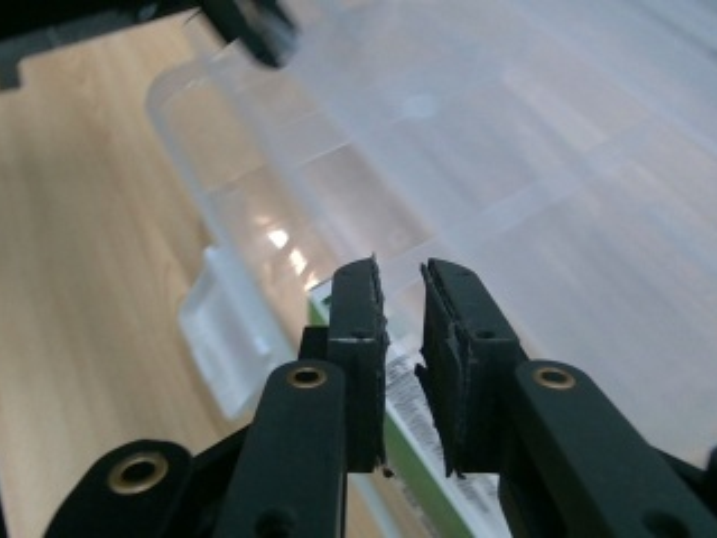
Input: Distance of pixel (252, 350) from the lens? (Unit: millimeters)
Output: 222
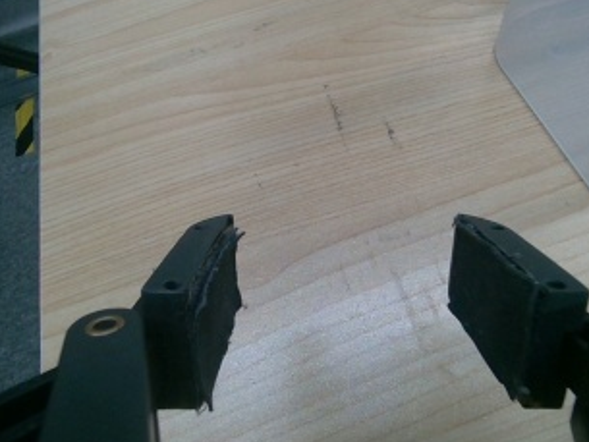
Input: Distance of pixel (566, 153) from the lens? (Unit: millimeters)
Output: 170
